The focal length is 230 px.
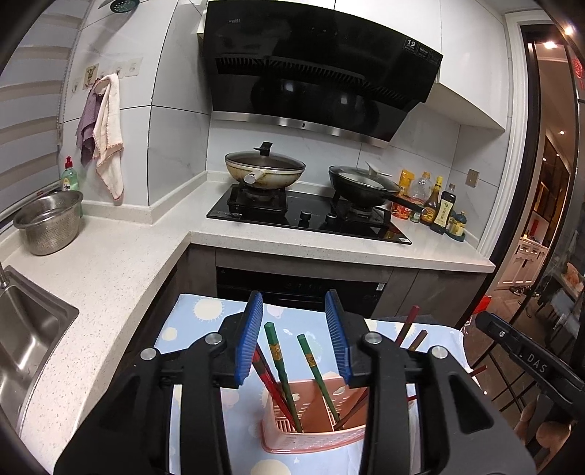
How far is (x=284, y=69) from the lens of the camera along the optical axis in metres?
0.703

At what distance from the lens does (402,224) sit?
3.284 ft

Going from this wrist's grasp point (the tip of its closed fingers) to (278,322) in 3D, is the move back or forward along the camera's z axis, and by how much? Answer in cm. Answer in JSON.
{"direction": "forward", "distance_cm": 29.5}

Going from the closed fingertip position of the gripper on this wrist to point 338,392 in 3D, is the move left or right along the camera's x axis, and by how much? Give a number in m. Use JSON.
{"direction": "right", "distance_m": 0.057}

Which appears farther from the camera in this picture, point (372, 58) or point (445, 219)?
point (445, 219)

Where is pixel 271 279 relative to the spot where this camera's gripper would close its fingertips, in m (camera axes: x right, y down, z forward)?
(-0.070, 0.102, 0.583)

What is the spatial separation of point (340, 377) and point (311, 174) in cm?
105.2

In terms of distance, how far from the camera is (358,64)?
611mm

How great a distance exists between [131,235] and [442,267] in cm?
105.8

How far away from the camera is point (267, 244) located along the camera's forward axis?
637 mm

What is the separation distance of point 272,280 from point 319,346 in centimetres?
34.0

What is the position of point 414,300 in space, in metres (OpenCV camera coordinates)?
(0.501, 0.260, 0.805)

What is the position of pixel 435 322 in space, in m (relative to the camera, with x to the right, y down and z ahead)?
(0.391, 0.234, 0.496)

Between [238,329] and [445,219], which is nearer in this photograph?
[238,329]

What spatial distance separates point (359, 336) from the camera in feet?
0.264

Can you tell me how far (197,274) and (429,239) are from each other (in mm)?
966

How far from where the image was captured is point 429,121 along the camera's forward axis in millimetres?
1011

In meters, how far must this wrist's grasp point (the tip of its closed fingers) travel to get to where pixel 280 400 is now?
0.136

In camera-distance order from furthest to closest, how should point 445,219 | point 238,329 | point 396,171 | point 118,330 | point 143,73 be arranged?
point 396,171, point 445,219, point 143,73, point 118,330, point 238,329

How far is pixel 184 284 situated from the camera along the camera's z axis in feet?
2.046

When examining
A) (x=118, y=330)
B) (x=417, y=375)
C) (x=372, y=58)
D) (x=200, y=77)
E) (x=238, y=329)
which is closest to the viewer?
(x=417, y=375)

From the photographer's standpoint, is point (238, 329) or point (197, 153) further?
point (197, 153)

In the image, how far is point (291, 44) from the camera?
567 millimetres

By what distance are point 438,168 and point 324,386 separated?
1405mm

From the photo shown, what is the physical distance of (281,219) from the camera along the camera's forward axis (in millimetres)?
778

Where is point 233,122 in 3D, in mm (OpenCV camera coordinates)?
(-296, -573, 996)

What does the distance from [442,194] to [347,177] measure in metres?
0.554
